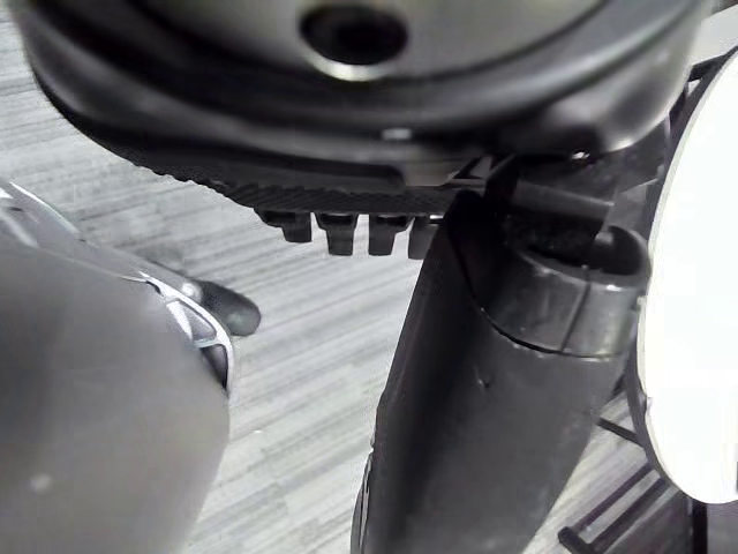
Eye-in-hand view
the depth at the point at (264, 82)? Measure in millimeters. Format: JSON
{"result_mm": 41}

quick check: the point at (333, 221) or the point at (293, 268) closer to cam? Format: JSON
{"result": "point at (333, 221)"}

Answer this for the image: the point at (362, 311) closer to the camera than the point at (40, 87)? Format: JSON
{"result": false}

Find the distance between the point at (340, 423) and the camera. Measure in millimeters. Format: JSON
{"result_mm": 716}

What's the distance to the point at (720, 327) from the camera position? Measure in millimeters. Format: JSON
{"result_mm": 550}

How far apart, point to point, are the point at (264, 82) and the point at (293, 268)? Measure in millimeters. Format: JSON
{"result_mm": 597}

